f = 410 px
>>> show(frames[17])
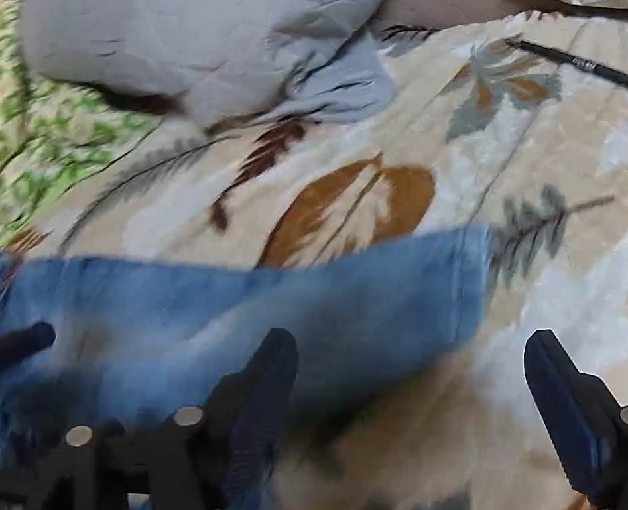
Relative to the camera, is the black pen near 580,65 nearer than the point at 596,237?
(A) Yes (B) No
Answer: (B) No
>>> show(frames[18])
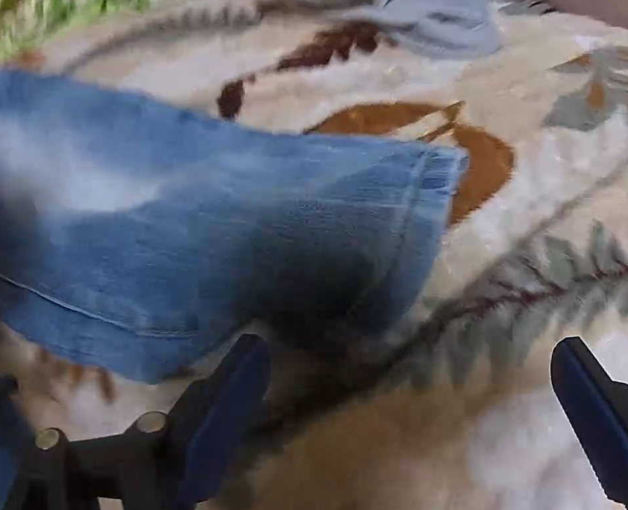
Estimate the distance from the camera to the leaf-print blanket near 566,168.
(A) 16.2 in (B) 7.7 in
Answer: (B) 7.7 in
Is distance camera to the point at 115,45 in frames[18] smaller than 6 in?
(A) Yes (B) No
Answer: (B) No
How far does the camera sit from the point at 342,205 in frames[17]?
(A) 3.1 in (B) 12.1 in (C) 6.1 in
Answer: (B) 12.1 in
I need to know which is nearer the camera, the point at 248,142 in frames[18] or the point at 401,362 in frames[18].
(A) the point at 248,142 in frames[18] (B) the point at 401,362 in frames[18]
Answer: (B) the point at 401,362 in frames[18]
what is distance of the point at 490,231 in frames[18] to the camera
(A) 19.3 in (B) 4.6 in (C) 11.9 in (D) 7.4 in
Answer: (D) 7.4 in
